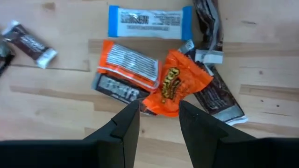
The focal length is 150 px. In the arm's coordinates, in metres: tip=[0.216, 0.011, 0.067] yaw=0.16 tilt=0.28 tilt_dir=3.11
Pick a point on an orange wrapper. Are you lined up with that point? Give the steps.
Orange wrapper: pixel (175, 86)
Spot straight below the gripper: (172, 86)
Gap right in the picture ≈ 0.002 m
Gap up in the picture ≈ 0.001 m
Picture right, in the arm's axes = (cos(yaw), sin(yaw)) = (cos(0.16), sin(0.16)) = (0.987, 0.159)
Picture up, in the arm's axes = (-sin(yaw), cos(yaw)) = (-0.159, 0.987)
Move = gap right × picture right + gap up × picture up = 0.002 × (0.987, 0.159) + 0.001 × (-0.159, 0.987) = (0.002, 0.001) m
Target = tip + move = (0.216, 0.011) + (0.002, 0.001) = (0.218, 0.012) m
Distance to move = √(0.002² + 0.001²) = 0.002 m
Lined up (within 0.02 m)? 0.002 < 0.02, so yes
